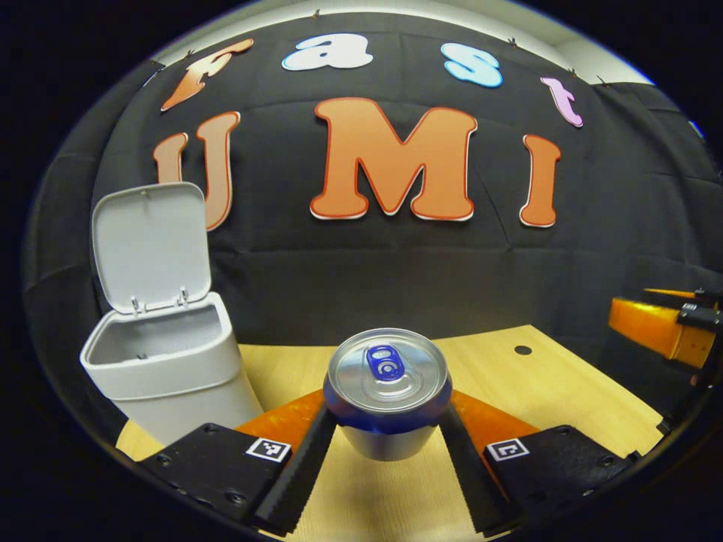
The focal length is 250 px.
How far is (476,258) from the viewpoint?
543mm

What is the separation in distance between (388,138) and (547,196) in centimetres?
44.2

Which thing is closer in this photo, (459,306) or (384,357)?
(384,357)

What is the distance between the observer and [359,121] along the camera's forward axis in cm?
41.0

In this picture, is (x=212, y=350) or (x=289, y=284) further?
(x=289, y=284)

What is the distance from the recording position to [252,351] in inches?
25.31

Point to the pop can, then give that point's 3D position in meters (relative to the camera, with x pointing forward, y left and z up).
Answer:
(386, 391), at (0.090, -0.010, -0.058)

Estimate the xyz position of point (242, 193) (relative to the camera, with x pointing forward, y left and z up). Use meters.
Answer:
(0.488, 0.282, 0.203)

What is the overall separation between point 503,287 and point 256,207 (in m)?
0.678

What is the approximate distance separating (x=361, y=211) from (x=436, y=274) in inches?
9.65

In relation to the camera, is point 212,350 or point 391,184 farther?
point 391,184

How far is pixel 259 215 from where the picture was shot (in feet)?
1.675

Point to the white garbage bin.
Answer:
(166, 369)

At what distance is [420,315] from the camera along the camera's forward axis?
0.623 metres

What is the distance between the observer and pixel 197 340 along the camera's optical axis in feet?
1.144

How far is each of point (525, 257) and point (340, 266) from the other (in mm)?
494

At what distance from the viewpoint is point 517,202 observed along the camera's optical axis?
1.562 ft

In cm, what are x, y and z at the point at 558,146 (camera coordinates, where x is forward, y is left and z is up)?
(39.1, -50.9, 38.8)

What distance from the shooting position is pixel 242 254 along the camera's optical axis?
55.3 cm

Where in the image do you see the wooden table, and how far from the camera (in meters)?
(557,384), 0.374 meters
